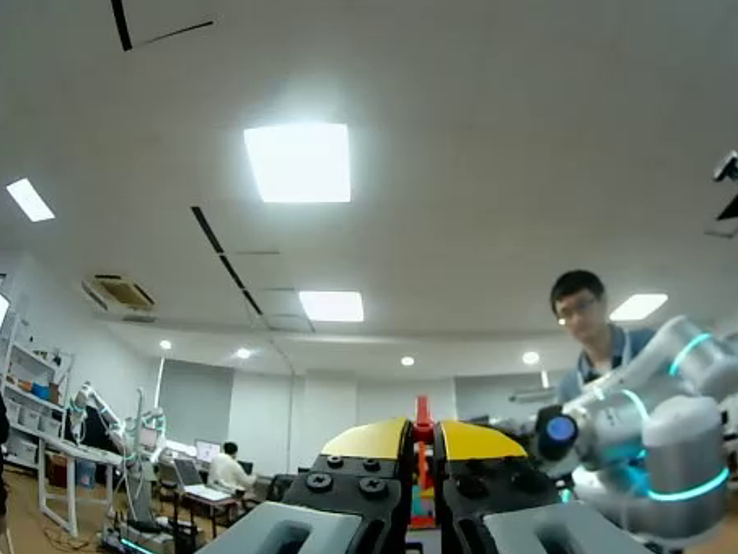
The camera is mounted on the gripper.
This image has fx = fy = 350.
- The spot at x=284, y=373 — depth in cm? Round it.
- 541cm.
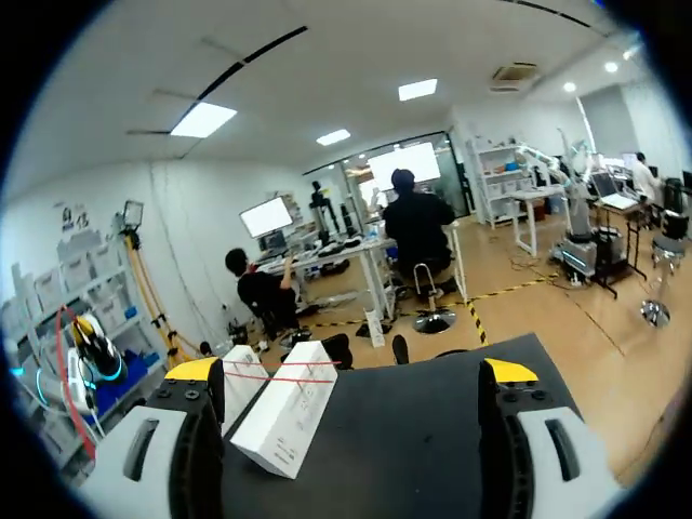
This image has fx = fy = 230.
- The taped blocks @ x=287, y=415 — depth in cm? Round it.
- 30cm.
